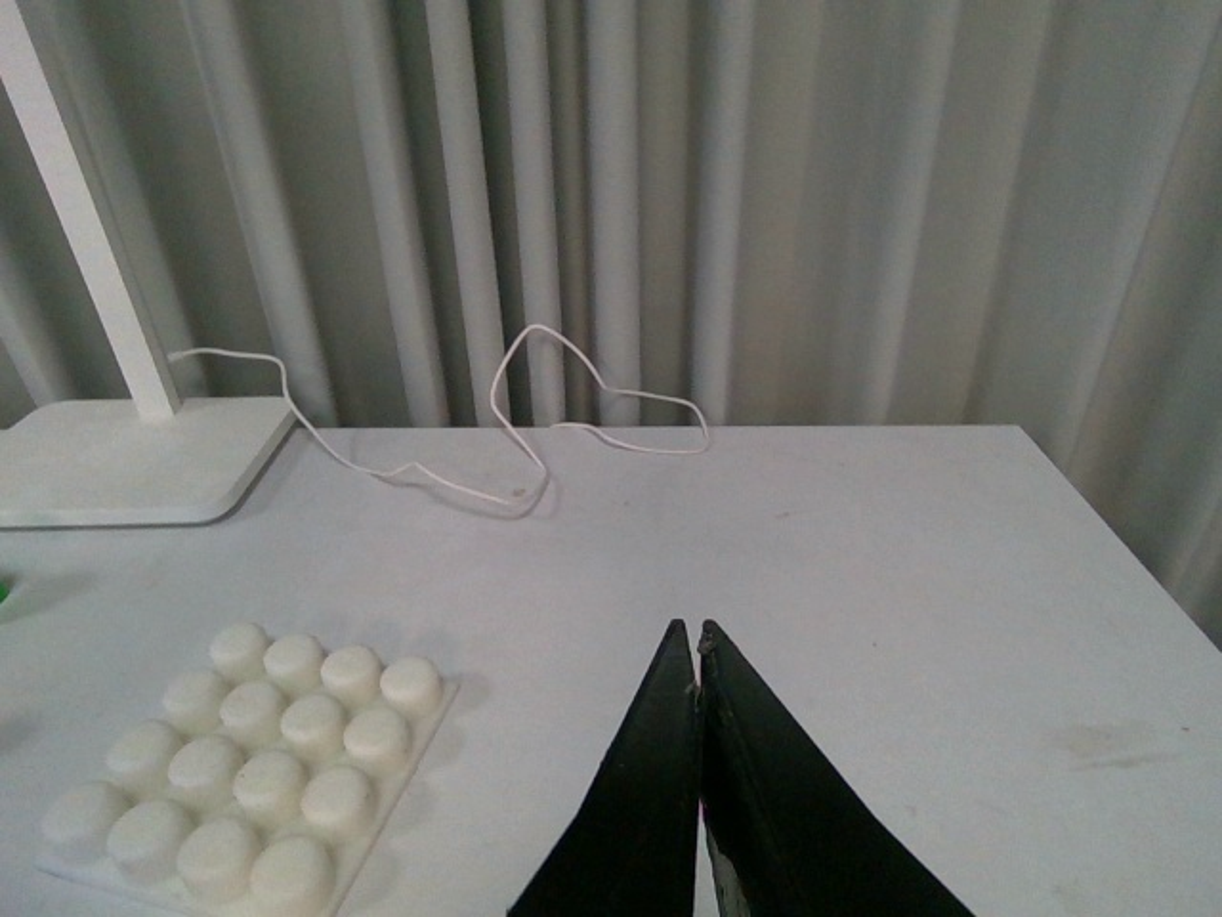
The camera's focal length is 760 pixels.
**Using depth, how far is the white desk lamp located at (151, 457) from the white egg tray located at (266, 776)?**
333 mm

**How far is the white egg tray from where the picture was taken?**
306 mm

